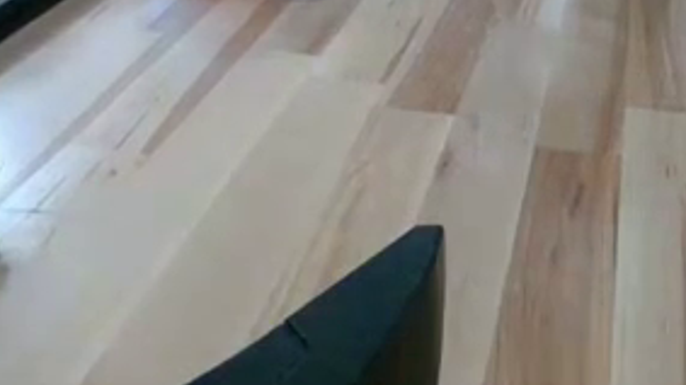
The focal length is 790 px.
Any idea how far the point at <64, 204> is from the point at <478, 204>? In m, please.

About 0.181 metres.

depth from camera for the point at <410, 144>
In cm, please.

About 39.4 centimetres.

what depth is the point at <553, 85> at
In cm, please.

About 42.7 centimetres.

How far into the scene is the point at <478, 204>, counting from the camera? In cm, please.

About 35.2 centimetres.

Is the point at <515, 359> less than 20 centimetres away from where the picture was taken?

No.

